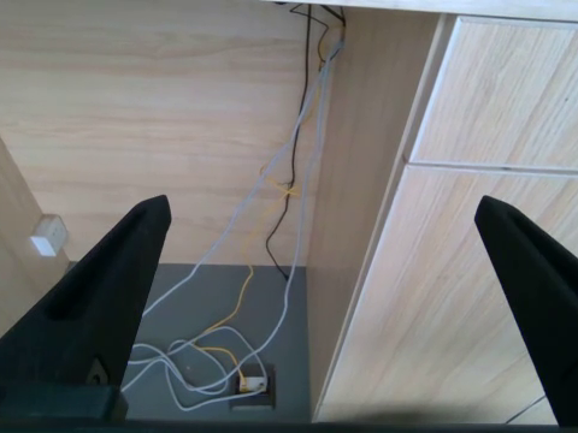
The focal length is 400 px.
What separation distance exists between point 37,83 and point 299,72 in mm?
567

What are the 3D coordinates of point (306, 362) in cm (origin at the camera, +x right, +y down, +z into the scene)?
(5.0, 41.4, 112.6)

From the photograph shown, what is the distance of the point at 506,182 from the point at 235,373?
0.944 meters

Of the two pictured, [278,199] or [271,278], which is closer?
[278,199]

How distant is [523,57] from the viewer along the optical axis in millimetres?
260

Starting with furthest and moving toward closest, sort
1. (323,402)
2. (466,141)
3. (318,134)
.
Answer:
(318,134) > (323,402) > (466,141)

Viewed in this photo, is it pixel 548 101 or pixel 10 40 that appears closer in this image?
pixel 548 101

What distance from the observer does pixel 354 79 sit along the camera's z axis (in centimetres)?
63.7

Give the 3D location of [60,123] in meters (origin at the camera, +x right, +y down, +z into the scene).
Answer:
(-0.534, -0.218, 0.971)

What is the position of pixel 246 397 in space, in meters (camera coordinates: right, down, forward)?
(-0.112, 0.482, 1.064)

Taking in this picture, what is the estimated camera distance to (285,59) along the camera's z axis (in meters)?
0.842

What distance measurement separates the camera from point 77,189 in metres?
1.113

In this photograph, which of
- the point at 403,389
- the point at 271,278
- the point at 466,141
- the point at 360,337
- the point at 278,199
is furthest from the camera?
the point at 271,278

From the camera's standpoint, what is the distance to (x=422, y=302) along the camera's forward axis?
0.489 metres

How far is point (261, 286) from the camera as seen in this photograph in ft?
4.129

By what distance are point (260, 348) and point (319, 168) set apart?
0.528 meters

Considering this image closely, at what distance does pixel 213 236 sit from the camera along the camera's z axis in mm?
1229

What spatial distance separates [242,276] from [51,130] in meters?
0.651

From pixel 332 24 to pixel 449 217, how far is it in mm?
534

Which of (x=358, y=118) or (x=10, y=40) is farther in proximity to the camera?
(x=10, y=40)

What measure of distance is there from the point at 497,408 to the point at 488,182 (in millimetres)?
630

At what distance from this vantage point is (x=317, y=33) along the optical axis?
792 millimetres

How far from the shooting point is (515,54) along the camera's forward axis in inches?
10.18
